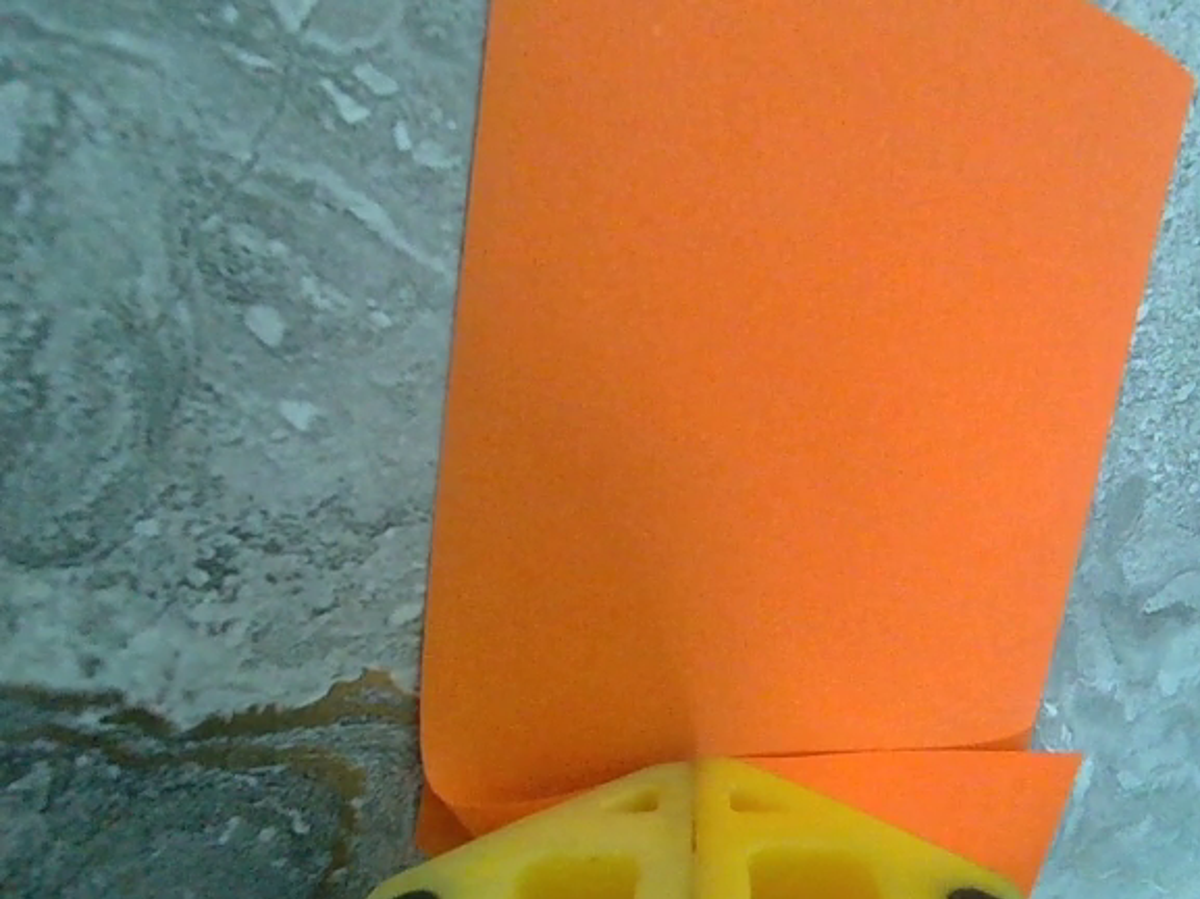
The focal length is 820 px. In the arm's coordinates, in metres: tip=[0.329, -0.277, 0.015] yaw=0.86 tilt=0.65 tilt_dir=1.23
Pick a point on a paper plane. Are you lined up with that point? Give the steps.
Paper plane: at (783, 396)
Spot straight below the gripper: (682, 804)
Gap right in the picture ≈ 0.011 m
Gap up in the picture ≈ 0.046 m
Picture right, in the arm's axes = (cos(yaw), sin(yaw)) = (cos(0.86), sin(0.86)) = (0.652, 0.758)
Picture up, in the arm's axes = (-sin(yaw), cos(yaw)) = (-0.758, 0.652)
Move = gap right * picture right + gap up * picture up = 0.011 * (0.652, 0.758) + 0.046 * (-0.758, 0.652) = (-0.028, 0.038) m
New position = tip + move = (0.329, -0.277) + (-0.028, 0.038) = (0.301, -0.239) m
Length of the move = sqrt((-0.028)^2 + 0.038^2) = 0.047 m
Lined up (within 0.02 m)? 0.047 >= 0.02, so no
